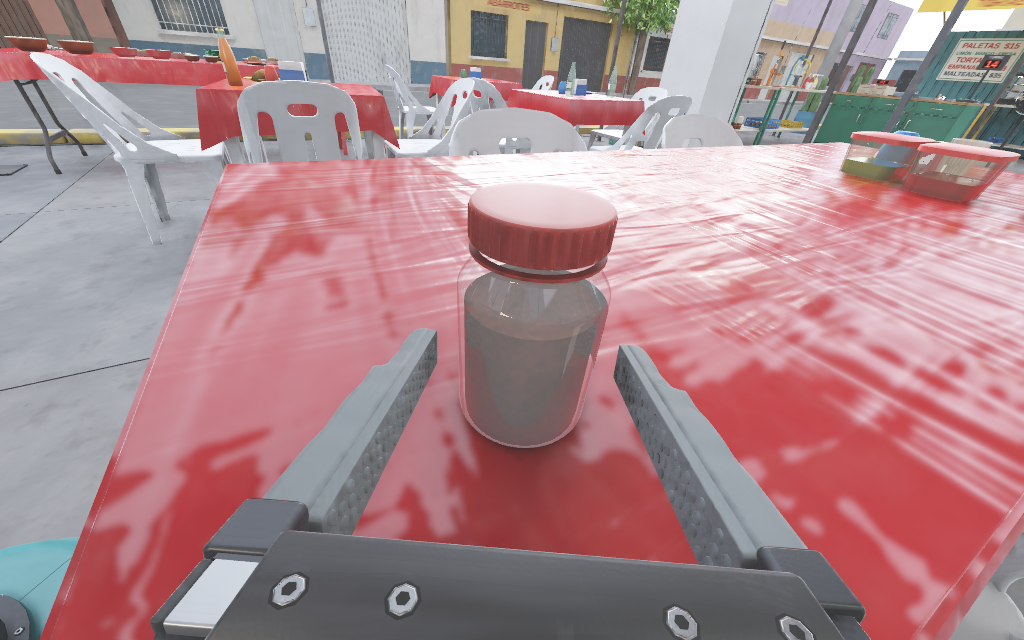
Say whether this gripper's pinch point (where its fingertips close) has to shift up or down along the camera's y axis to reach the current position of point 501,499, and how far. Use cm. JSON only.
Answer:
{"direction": "down", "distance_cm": 6.2}

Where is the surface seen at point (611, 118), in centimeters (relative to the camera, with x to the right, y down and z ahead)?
(75.7, -153.2, 279.7)

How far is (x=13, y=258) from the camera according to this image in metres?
1.719

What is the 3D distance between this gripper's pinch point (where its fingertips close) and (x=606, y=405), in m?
0.069

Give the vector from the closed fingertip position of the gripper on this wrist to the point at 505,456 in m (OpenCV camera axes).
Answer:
(-0.010, 0.050, 0.009)

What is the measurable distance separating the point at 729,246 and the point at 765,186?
1.211ft

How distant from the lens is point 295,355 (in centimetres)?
22.4

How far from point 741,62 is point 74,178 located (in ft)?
19.113

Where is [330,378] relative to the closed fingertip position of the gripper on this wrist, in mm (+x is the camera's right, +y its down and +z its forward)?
(-110, 18, 43)

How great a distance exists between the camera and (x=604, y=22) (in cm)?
1419.2

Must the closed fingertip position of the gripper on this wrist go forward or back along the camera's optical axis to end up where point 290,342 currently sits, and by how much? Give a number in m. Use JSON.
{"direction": "forward", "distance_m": 0.066}

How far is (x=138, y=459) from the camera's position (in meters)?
0.163

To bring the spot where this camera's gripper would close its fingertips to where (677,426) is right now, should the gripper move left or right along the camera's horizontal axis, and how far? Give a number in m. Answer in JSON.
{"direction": "right", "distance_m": 0.042}

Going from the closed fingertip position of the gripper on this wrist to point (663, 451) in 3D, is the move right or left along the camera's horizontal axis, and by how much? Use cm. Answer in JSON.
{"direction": "right", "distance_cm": 3.9}

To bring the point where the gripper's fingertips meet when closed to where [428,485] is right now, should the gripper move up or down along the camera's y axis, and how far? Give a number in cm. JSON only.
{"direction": "down", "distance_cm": 5.7}

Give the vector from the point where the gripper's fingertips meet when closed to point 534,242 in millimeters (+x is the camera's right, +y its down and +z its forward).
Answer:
(1, -41, -44)

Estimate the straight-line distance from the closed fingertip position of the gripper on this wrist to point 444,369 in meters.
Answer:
0.074

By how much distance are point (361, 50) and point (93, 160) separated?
10554 mm

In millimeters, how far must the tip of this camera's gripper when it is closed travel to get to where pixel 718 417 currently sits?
122

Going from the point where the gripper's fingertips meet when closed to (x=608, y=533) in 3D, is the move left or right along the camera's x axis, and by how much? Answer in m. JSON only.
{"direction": "right", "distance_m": 0.033}
